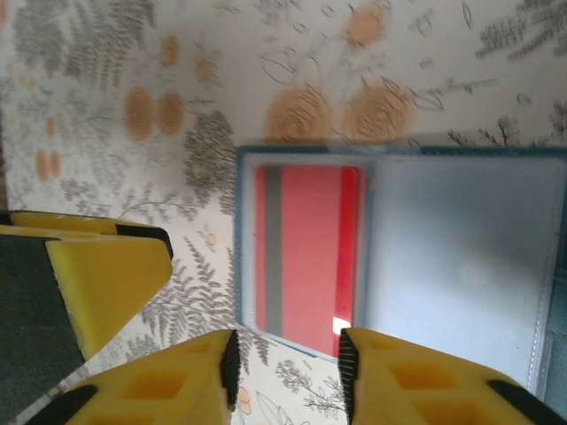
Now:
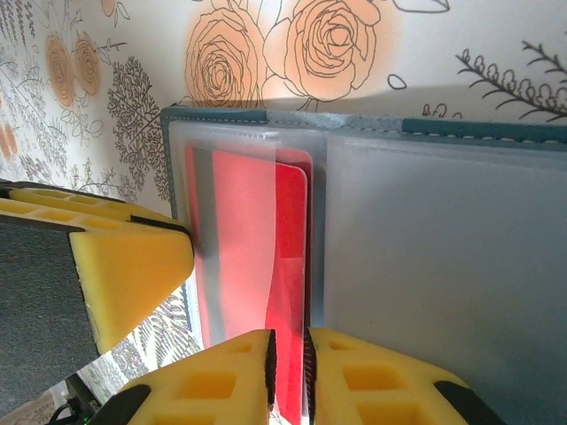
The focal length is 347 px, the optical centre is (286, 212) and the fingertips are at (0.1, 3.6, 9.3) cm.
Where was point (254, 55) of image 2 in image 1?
[322, 120]
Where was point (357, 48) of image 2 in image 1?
[391, 122]
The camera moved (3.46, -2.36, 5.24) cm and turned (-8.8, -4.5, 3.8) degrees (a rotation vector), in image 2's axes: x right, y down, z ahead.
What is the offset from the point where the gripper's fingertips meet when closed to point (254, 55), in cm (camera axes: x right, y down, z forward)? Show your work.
In image 1: (322, 120)
Lens distortion: small
Corrected for the turn = (322, 120) rotated by (8.8, 4.5, -3.8) degrees = (344, 55)
Disparity in x = 344 - 254 = 90 px
Pixels from centre = 344 - 286 = 58 px
Depth = (focal length × move right - pixels from centre × move ahead) / disparity = (347 × 3.46 - 58 × 5.24) / 90 = (1200.62 - 303.92) / 90 = 896.7 / 90 = 10.0 cm
Right of the camera = (x - centre x) × depth / focal length = (254 - 286) × 10.0 / 347 = -0.9 cm
Down from the camera = (y - centre y) × depth / focal length = (55 - 212) × 10.0 / 347 = -4.5 cm
Offset = (right, down, depth) - fingertips = (-0.9, -4.5, 10.0) - (0.1, 3.6, 9.3) = (-1.0, -8.1, 0.7) cm
Between the fingers? no
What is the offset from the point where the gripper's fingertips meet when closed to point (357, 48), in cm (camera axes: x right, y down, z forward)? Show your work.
In image 1: (391, 122)
Lens distortion: small
Corrected for the turn = (391, 122) rotated by (8.8, 4.5, -3.8) degrees = (420, 50)
Disparity in x = 420 - 357 = 63 px
Pixels from centre = 420 - 286 = 134 px
Depth = (focal length × move right - pixels from centre × move ahead) / disparity = (347 × 3.46 - 134 × 5.24) / 63 = (1200.62 - 702.16) / 63 = 498.46 / 63 = 7.9 cm
Right of the camera = (x - centre x) × depth / focal length = (357 - 286) × 7.9 / 347 = 1.6 cm
Down from the camera = (y - centre y) × depth / focal length = (48 - 212) × 7.9 / 347 = -3.7 cm
Offset = (right, down, depth) - fingertips = (1.6, -3.7, 7.9) - (0.1, 3.6, 9.3) = (1.5, -7.3, -1.4) cm
Between the fingers? no
